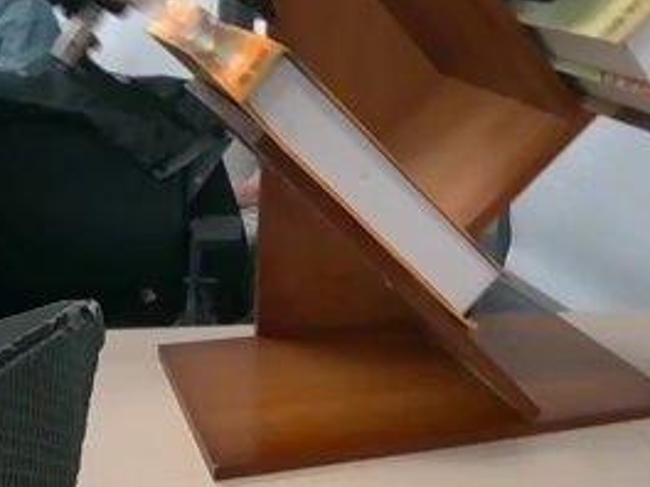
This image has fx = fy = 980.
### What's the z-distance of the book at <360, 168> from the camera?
about 18.0 inches

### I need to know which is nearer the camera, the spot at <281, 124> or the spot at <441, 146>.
the spot at <281, 124>

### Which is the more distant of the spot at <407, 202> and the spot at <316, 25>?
the spot at <316, 25>

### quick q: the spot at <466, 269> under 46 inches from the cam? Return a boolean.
true

